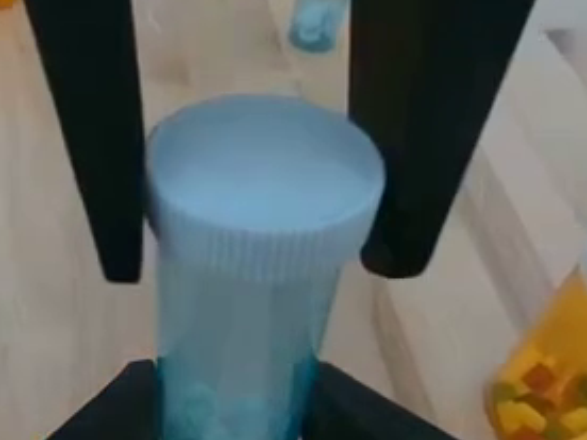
depth at pixel (434,356):
0.220 meters.
lens-to-pixel (169,24) distance:
0.324 meters.
the pale blue bottle at (235,302) z-depth:
0.073 meters.
closer: pixel (498,260) or pixel (41,230):
Pixel (41,230).
the pale blue bottle at (235,302) distance from pixel (434,356):
0.158 meters.
closest to lens, pixel (52,232) or pixel (71,432):
Pixel (71,432).
pixel (188,307) depth estimate:
0.076 meters.
